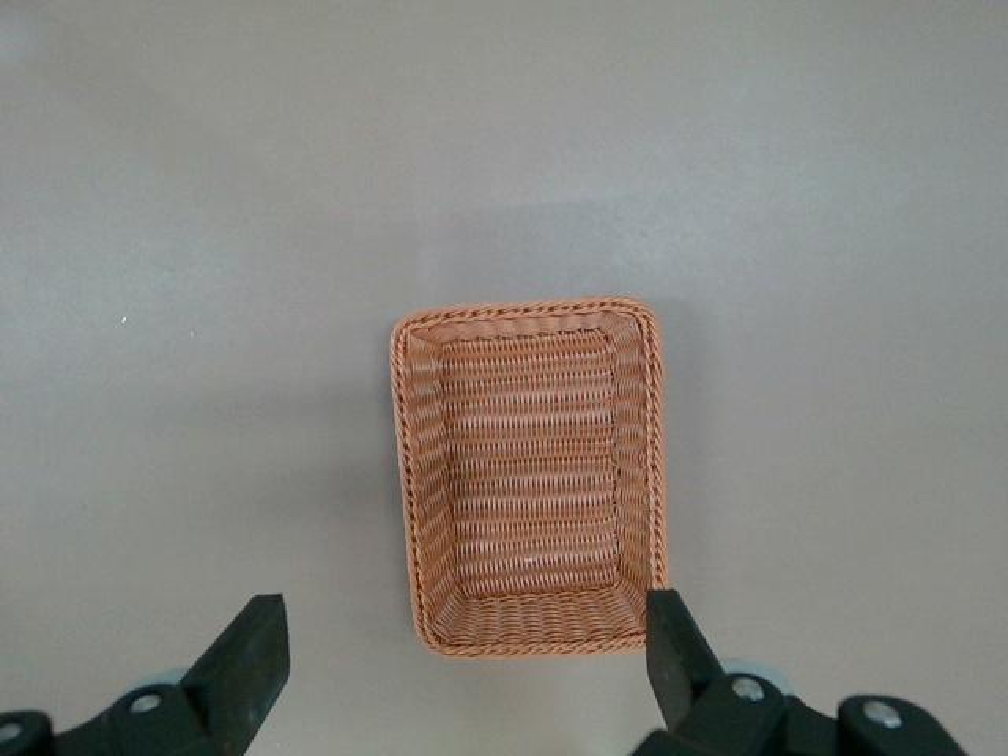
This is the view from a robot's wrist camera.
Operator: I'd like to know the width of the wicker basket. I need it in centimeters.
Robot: 24.0
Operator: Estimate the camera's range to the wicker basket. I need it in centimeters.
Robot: 60.2
